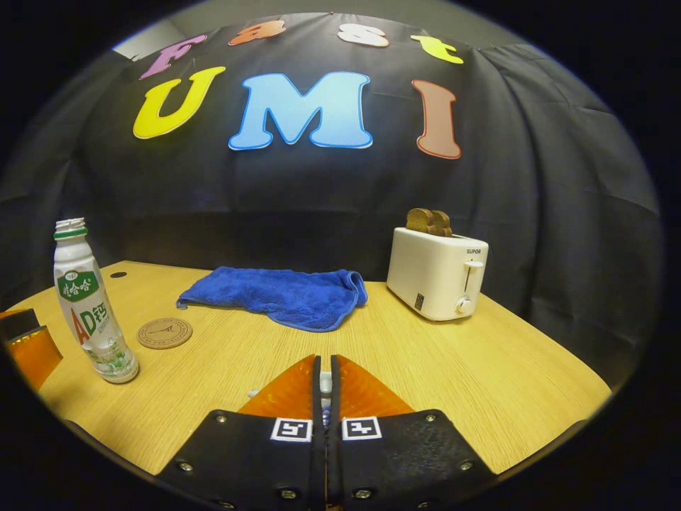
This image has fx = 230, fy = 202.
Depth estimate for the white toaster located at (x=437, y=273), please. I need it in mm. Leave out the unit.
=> 348
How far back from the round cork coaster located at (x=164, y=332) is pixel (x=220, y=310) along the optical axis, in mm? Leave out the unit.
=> 113
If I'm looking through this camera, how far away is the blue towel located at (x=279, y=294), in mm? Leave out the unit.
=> 395
